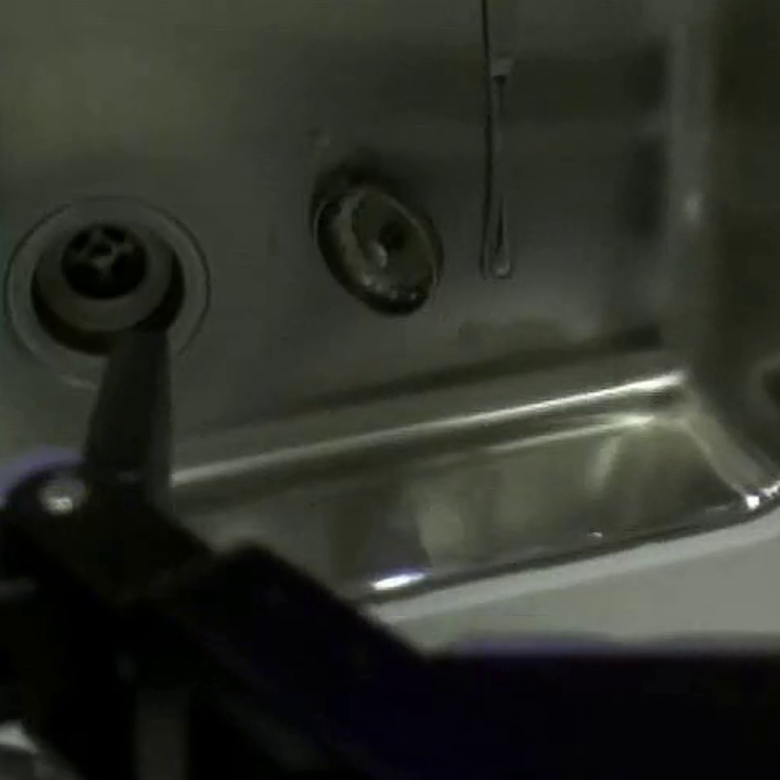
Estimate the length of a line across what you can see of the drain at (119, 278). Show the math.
Actual span: about 11.2 cm
Edges: (11, 319), (198, 250)
Span in pixels = sqrt((198 - 11)^2 + (319 - 250)^2) = 199 px
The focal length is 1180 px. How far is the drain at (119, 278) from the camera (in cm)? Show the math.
Depth = focal length * actual span / span in pixels = 1180 * 11.2 / 199 = 66.4 cm
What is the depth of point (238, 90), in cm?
63.7
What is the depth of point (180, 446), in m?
0.710
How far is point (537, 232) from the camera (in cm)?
70.4
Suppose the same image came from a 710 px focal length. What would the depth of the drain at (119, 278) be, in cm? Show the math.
Depth = focal length * actual span / span in pixels = 710 * 11.2 / 199 = 40.0 cm
